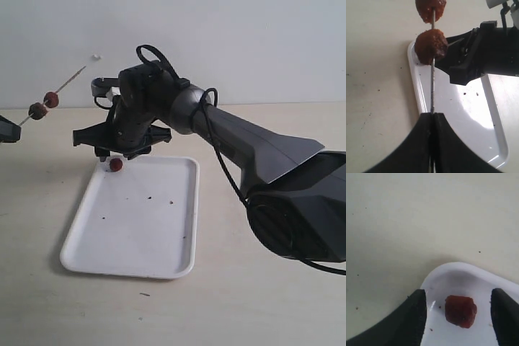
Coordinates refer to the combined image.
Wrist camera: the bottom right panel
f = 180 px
- Which one is deeper in the image, the tray seen at 451,270 or the loose date seen at 460,311?
- the tray
- how wide would u say the loose date seen at 460,311 is
No need to be exact.
- 24 millimeters
